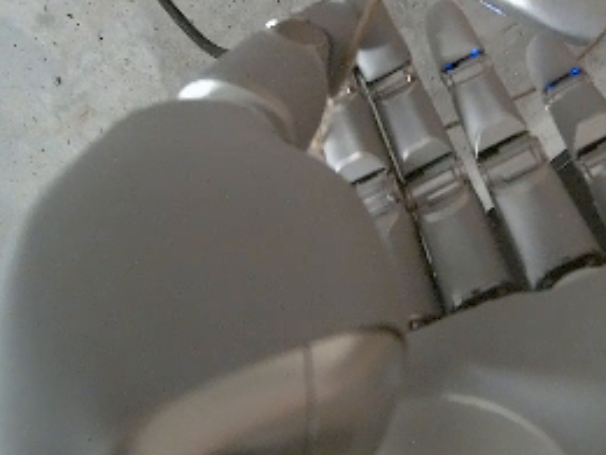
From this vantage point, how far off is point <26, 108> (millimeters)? About 853 mm
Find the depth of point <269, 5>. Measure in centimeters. About 75.5 cm
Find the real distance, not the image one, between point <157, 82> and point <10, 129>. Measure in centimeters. About 22.1 cm
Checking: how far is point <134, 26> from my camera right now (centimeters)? About 78.3 cm
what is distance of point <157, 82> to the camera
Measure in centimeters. About 82.5 cm
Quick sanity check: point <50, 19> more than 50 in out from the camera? No
